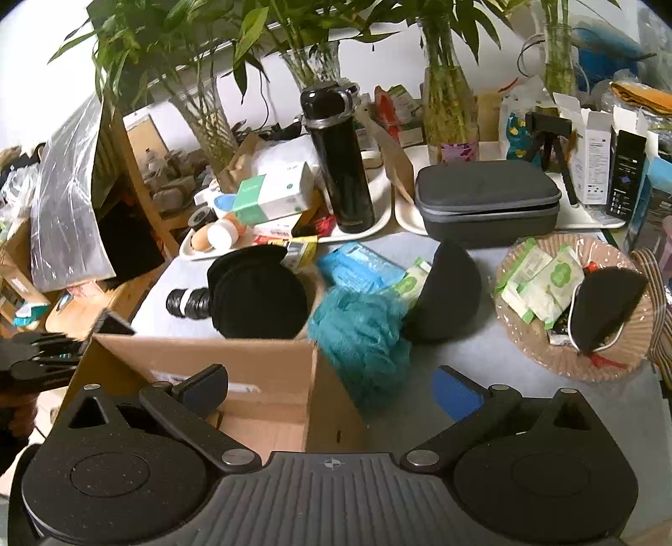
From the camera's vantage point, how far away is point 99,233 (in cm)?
58.0

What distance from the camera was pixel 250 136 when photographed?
643 millimetres

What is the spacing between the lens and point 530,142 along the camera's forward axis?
0.43 m

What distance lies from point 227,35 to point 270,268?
45.6 cm

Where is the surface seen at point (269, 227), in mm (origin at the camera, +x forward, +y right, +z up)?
(528, -108, 111)

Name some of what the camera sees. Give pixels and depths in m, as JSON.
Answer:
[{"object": "white tray", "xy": [381, 216], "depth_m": 0.502}, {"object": "dark cone-shaped pouch", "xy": [449, 294], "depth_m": 0.332}, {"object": "grey zip case", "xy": [487, 201], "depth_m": 0.351}, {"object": "teal bath pouf", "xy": [361, 332], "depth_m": 0.273}, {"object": "black flask", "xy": [340, 168], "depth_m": 0.424}]

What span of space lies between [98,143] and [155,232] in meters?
0.32

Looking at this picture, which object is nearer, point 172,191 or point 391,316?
point 391,316

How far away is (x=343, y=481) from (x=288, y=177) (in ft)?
1.67

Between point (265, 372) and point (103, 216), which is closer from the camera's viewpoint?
point (265, 372)

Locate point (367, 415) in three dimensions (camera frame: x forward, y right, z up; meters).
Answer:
(0.310, 0.037, -0.128)

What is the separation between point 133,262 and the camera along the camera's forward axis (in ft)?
2.30

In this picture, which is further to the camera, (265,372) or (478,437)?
(265,372)

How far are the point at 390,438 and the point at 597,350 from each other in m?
0.25

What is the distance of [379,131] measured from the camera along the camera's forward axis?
458 mm

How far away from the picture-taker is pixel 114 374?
0.904 ft

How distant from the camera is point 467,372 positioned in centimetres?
30.9

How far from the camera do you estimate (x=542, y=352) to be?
28.5 cm
